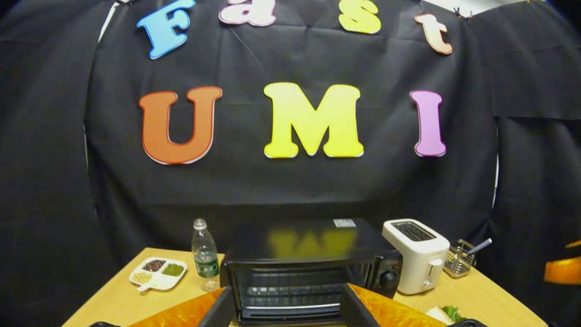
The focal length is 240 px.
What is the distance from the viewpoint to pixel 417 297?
1.385 ft

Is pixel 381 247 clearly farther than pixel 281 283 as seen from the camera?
No

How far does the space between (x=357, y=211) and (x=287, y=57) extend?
65.0cm

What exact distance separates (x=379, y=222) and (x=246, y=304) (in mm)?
571

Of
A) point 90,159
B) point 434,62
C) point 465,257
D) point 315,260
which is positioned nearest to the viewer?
point 315,260

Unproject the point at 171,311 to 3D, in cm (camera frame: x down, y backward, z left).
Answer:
(8.8, -9.1, 6.6)

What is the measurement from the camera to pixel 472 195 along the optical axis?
30.07 inches

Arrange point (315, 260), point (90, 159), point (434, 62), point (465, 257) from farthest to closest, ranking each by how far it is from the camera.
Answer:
point (434, 62) > point (90, 159) > point (465, 257) > point (315, 260)

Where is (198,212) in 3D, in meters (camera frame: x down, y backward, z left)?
(0.175, -0.706, 0.301)

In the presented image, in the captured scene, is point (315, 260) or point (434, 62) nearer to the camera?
point (315, 260)

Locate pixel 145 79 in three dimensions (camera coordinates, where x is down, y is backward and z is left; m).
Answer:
(-0.355, -0.675, 0.508)

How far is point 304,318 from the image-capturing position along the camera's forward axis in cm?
36.0

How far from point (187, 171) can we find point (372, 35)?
89.7 centimetres

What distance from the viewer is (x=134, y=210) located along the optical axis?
0.689 meters

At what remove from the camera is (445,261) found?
418mm

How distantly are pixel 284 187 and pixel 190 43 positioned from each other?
0.679m

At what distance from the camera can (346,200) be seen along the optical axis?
76.4 centimetres

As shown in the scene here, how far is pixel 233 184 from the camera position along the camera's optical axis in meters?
0.728

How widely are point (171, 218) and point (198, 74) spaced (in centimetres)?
55.8

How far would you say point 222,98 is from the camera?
726mm

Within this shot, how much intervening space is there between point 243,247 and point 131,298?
363 millimetres

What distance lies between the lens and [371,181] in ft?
2.539

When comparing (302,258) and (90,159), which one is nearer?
(302,258)
